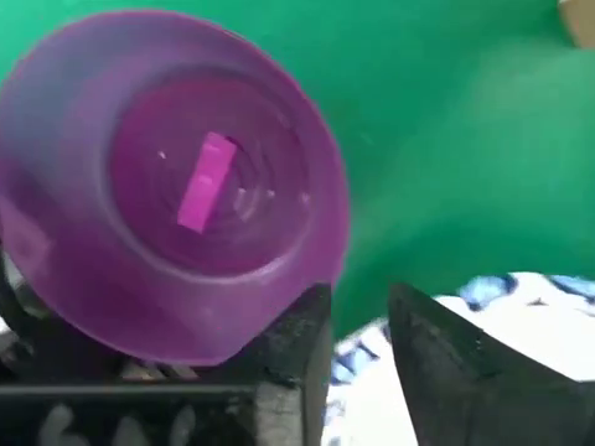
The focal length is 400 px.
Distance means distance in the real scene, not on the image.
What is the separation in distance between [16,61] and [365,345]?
183 mm

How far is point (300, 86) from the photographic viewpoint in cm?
15.5

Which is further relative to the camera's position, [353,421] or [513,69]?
[353,421]

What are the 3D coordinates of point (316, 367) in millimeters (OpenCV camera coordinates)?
(3, 23, 64)

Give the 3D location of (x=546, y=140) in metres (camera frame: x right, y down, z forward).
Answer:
(0.098, -0.033, 0.151)

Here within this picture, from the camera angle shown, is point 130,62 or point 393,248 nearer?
point 130,62

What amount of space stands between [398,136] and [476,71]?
3.7cm

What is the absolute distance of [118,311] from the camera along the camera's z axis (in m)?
0.16

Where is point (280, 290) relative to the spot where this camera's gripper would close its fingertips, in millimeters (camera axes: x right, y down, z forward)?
(-24, 8, 62)

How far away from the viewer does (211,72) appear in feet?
0.49

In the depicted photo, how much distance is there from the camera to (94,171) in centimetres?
16.3

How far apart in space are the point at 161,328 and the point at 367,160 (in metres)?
0.11

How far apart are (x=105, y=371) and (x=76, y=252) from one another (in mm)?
49

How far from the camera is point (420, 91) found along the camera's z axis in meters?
0.15

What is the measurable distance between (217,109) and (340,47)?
5.2 cm

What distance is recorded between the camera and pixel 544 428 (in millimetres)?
39

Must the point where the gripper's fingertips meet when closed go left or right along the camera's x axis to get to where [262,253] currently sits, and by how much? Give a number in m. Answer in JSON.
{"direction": "left", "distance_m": 0.033}

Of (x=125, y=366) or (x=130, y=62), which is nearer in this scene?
(x=130, y=62)

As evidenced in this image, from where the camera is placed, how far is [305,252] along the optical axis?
0.552 ft

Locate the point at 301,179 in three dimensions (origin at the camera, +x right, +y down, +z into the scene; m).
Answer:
(0.002, -0.018, 0.163)

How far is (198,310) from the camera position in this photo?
0.567 feet

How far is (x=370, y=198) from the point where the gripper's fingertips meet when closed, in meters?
0.07

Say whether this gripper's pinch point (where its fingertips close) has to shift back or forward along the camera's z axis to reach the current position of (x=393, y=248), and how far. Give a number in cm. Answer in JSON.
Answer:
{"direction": "forward", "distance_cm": 6.7}

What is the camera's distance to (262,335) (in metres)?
0.07

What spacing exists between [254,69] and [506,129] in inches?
3.90
